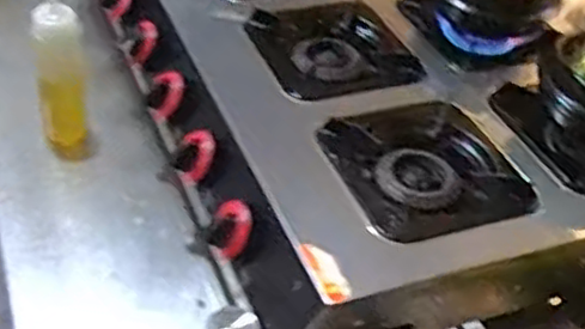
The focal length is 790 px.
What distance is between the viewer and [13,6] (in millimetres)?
1291

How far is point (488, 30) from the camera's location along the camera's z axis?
39.40 inches

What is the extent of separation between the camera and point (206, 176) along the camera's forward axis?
2.720ft

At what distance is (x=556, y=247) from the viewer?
0.766 metres

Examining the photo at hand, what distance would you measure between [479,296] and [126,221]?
0.396 meters

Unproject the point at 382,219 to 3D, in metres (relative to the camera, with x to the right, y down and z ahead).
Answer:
(0.086, 0.053, 0.772)

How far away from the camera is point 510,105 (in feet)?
3.030

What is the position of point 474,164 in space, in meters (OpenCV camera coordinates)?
(0.189, 0.000, 0.835)

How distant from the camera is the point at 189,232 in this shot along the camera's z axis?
0.898 metres

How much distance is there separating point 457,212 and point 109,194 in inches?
15.85

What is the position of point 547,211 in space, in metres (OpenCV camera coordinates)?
(0.249, 0.045, 0.793)

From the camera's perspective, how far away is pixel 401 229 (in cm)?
76.9

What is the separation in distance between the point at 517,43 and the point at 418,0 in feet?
0.467

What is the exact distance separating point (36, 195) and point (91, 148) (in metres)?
0.099

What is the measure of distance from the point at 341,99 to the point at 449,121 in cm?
12.1

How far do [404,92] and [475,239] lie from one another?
0.226 meters

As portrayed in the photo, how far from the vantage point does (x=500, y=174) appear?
2.718ft

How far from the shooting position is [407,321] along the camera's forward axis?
0.749 m
